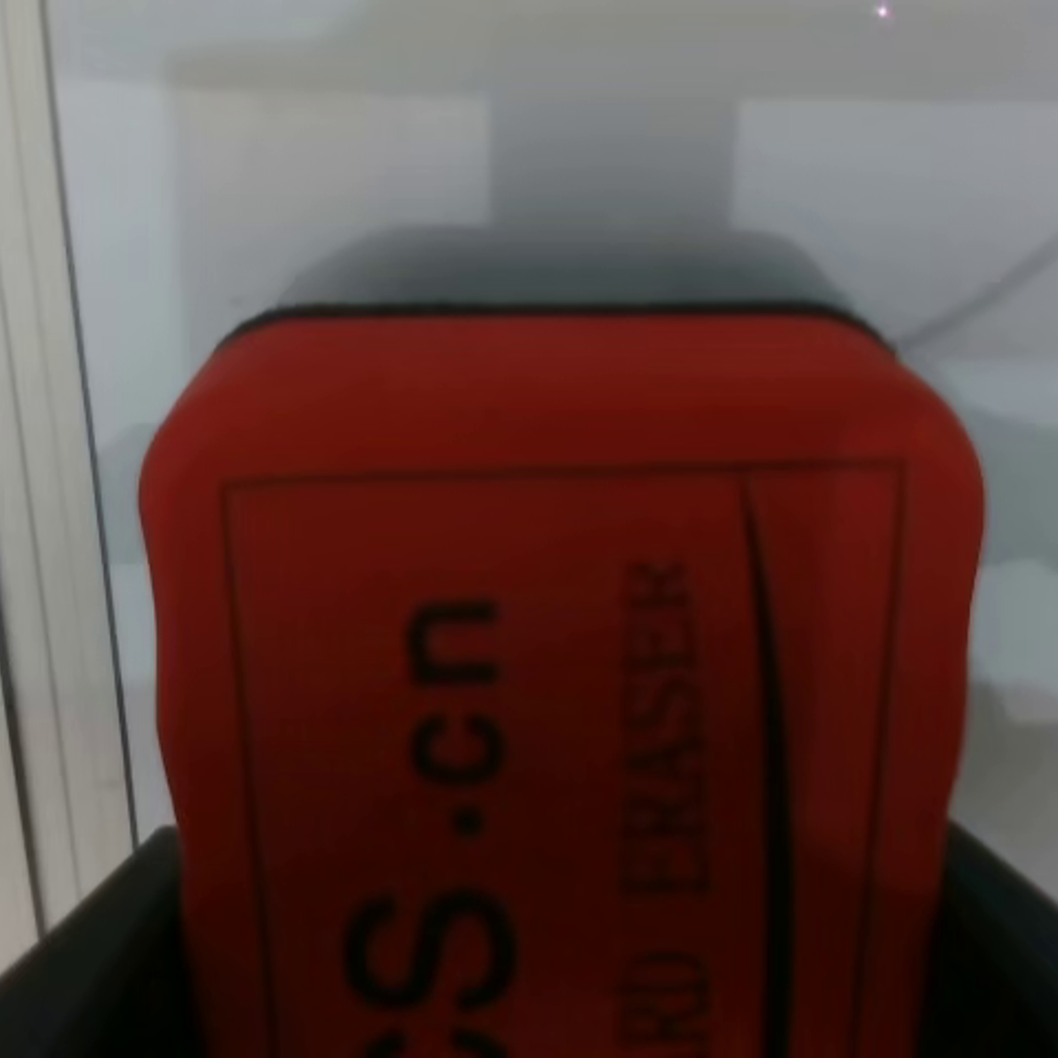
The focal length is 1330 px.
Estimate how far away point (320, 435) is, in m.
0.08
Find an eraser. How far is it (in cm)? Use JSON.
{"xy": [563, 686], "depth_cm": 8.9}
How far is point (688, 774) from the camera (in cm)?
9.1
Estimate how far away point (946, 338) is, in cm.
11.3
